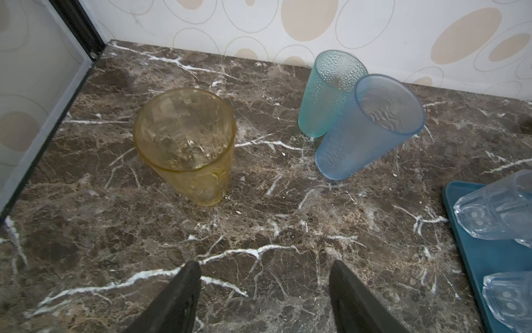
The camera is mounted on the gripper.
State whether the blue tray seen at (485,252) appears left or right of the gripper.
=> Right
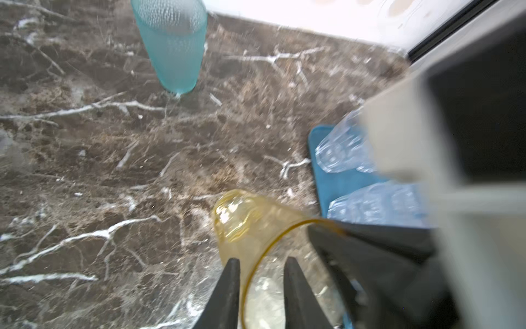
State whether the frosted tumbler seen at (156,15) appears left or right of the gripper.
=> Left
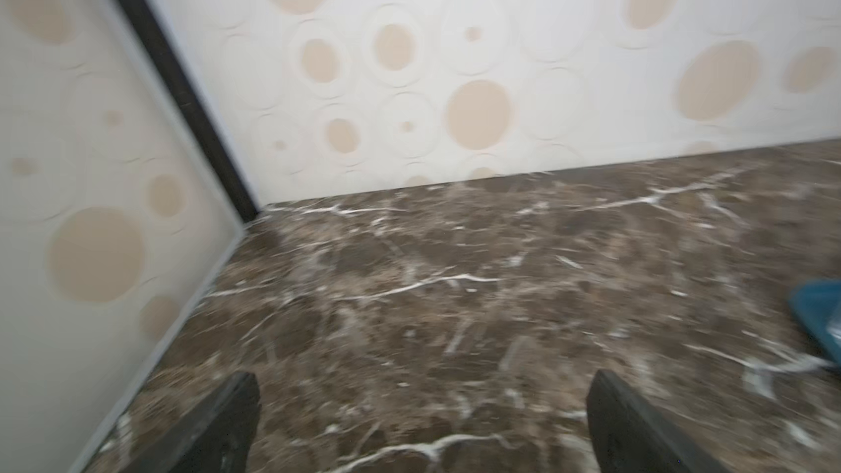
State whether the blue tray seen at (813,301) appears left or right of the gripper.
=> Right
